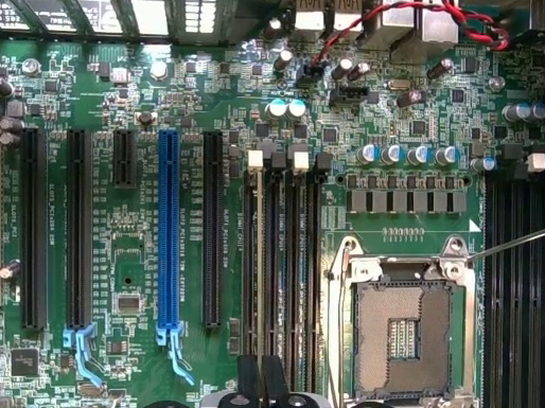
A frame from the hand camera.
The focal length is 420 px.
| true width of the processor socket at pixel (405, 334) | 8 centimeters |
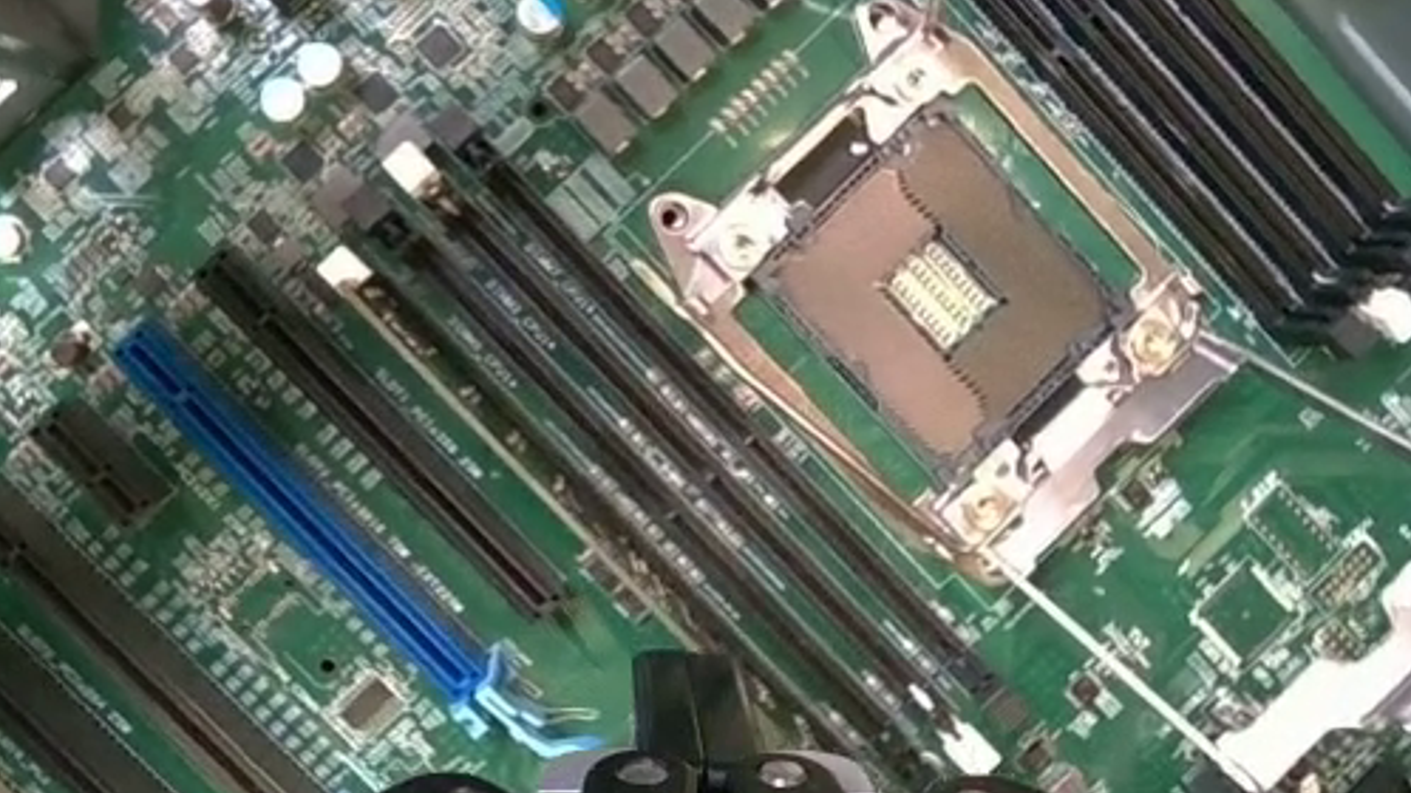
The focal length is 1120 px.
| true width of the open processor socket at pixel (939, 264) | 8 centimeters |
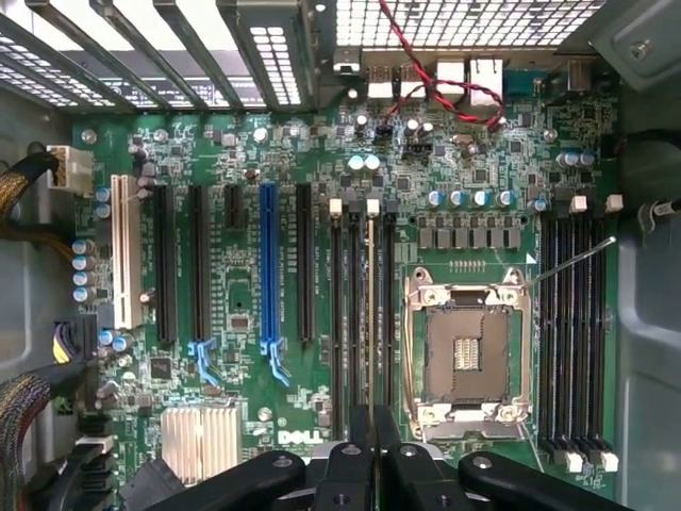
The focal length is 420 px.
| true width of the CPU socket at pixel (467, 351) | 8 centimeters |
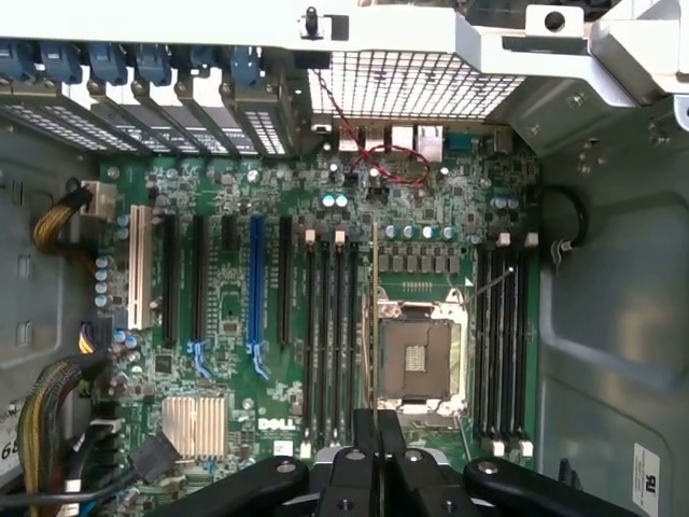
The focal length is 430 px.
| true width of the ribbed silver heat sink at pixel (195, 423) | 5 centimeters |
